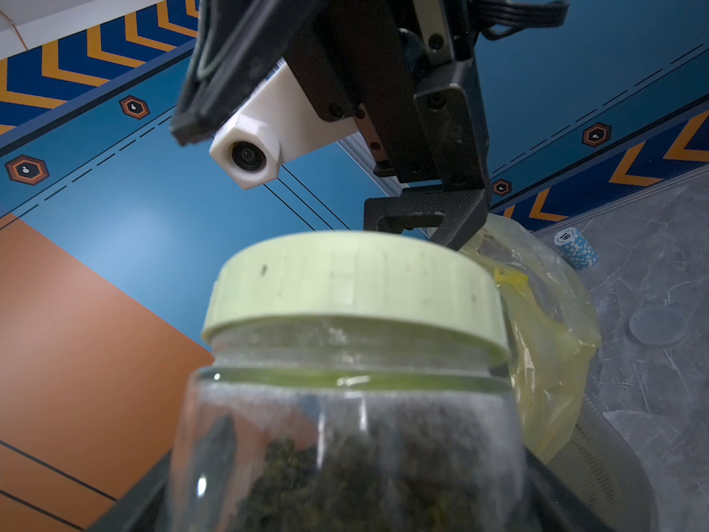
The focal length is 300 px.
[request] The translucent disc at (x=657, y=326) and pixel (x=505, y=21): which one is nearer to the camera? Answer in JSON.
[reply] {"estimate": "pixel (x=505, y=21)"}
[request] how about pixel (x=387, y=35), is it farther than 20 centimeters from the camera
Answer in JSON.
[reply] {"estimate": false}
